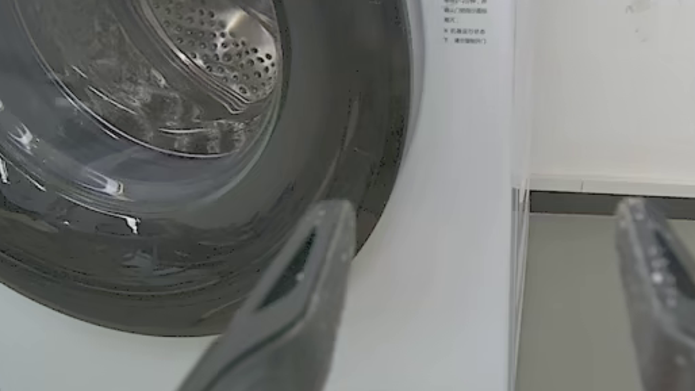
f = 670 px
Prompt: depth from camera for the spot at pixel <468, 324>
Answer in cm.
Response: 56.1 cm

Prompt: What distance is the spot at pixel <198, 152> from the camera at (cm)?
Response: 59.6 cm

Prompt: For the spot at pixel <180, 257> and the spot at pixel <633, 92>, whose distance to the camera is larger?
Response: the spot at pixel <633, 92>

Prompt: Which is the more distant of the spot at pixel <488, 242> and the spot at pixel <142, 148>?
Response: the spot at pixel <142, 148>

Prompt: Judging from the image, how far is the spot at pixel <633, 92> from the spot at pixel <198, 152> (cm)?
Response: 71.8 cm

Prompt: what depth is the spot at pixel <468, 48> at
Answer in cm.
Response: 45.0 cm

